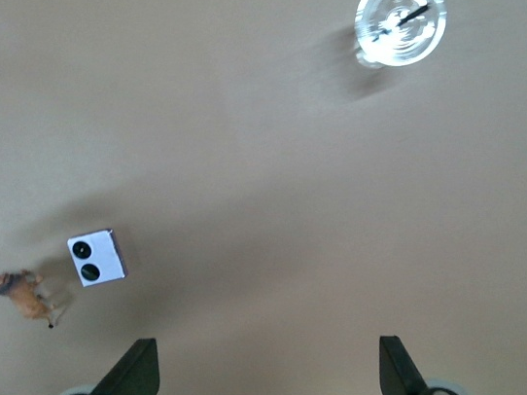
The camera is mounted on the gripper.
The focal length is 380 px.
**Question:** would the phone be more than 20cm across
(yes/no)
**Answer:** no

